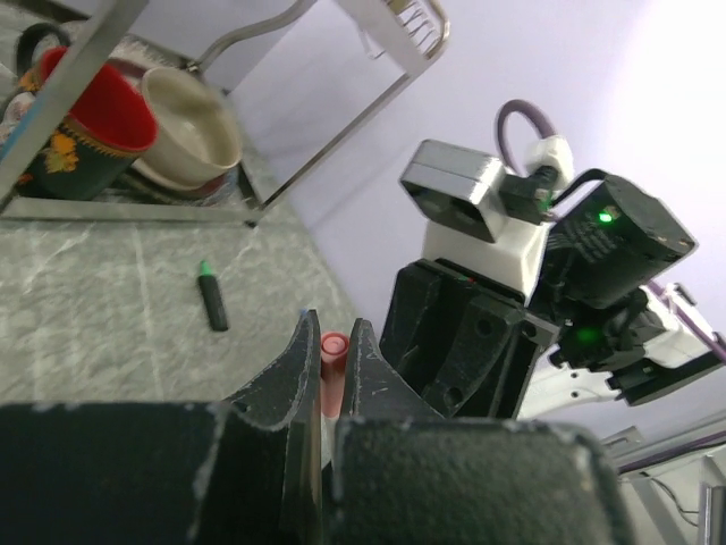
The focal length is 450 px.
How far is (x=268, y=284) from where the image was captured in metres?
0.68

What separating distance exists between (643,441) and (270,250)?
70.7 centimetres

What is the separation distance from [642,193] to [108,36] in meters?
0.35

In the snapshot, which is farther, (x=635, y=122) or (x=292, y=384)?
(x=635, y=122)

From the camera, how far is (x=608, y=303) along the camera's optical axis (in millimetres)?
244

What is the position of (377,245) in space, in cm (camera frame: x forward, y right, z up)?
(88.2, 3.1, 5.9)

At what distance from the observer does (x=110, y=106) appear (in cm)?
43.0

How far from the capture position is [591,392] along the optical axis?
1.634ft

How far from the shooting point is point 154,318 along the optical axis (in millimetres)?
475

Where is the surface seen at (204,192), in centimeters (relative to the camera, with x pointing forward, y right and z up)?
(59.1, -20.9, 11.1)

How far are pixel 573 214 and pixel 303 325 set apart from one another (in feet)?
0.60

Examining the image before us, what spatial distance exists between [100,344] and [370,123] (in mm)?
629

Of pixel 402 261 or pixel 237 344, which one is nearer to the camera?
pixel 237 344

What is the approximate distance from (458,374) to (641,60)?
73.5 cm

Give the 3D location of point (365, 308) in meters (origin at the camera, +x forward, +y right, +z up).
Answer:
(0.907, 0.009, -0.067)

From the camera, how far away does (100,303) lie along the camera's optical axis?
0.43 meters

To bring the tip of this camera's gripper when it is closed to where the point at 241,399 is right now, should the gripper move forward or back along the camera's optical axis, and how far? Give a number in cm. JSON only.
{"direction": "back", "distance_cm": 6.9}

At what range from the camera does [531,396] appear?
0.51 meters

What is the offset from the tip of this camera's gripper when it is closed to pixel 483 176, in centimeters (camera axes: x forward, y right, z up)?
(2.7, 5.4, 5.7)

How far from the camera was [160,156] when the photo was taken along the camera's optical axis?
20.08 inches

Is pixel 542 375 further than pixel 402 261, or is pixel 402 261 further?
pixel 402 261

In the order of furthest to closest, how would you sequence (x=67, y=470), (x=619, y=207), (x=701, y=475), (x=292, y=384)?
(x=701, y=475), (x=619, y=207), (x=292, y=384), (x=67, y=470)

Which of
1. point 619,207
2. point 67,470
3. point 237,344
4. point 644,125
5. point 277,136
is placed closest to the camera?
point 67,470

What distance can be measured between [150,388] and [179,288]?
0.452ft

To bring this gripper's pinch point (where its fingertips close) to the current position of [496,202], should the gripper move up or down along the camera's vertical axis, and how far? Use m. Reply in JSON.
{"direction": "up", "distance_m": 0.048}

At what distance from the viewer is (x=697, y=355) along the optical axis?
43.0cm

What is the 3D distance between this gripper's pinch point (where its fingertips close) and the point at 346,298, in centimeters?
70.5
